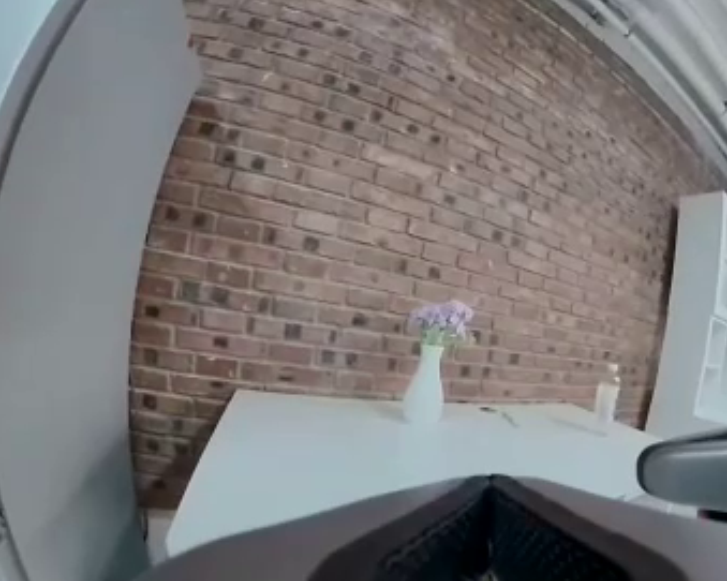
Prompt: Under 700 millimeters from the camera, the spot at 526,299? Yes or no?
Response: No.

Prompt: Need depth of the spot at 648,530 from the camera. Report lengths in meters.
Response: Its depth is about 0.039 meters.

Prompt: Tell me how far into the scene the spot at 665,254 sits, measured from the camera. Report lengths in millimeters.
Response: That's 1225 millimeters.

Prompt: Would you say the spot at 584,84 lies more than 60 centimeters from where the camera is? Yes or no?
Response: Yes.

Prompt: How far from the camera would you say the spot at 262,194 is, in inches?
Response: Around 35.1 inches.

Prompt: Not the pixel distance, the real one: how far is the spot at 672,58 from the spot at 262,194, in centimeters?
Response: Somewhere around 194.6 centimeters.

